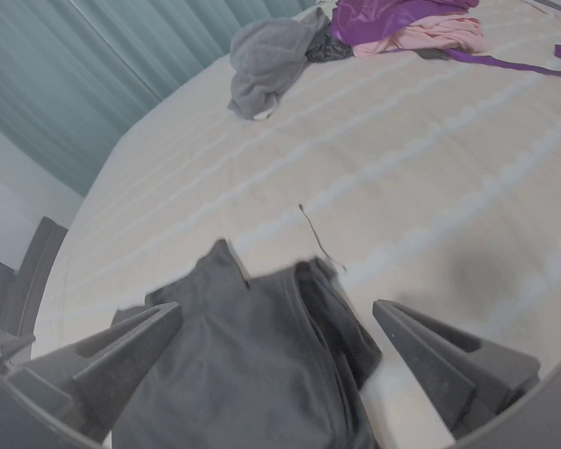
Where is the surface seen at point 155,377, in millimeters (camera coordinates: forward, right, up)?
(170, -124, -160)

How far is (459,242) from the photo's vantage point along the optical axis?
0.414ft

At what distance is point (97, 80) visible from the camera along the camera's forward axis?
989mm

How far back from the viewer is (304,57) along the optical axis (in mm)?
345

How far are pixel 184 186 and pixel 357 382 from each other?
0.348m

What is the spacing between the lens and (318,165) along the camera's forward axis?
8.69 inches

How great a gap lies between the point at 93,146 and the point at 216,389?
221.8 cm

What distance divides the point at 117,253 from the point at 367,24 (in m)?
0.620

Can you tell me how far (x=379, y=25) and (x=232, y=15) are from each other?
1249 millimetres

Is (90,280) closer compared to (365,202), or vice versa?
(365,202)

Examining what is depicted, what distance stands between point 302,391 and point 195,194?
0.928 ft

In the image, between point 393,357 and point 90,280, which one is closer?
point 393,357

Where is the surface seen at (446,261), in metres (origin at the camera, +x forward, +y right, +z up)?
(0.126, 0.117, -0.028)

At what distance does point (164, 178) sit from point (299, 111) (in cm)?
30.3

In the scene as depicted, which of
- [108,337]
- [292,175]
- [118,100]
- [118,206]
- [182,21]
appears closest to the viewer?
[108,337]

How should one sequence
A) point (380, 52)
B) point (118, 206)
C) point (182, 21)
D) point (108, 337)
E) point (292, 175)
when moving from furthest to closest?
point (182, 21), point (118, 206), point (380, 52), point (292, 175), point (108, 337)

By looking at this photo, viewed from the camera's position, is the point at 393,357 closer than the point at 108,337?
No

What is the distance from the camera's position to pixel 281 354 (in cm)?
13.7

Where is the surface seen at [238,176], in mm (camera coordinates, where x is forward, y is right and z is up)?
(276, -56, 64)

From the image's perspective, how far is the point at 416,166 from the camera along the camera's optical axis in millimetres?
167

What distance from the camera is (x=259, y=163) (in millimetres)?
268

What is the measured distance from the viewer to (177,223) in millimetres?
294

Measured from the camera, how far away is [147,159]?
522 millimetres
